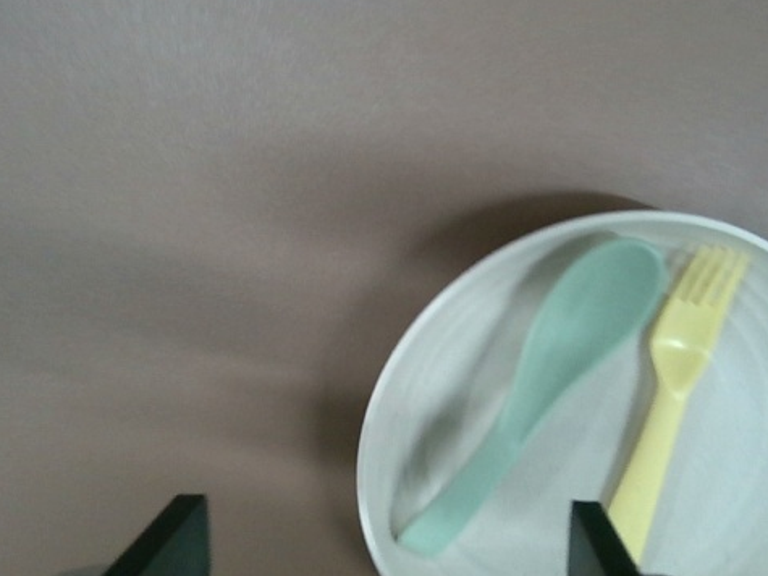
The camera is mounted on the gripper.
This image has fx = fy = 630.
fingertips → the plate located at (767, 474): 19.3 centimeters
the fork located at (691, 317) along-axis offset from the gripper tips: 8.5 centimeters
left/right shift for the fork located at (691, 317): right by 11.3 centimeters
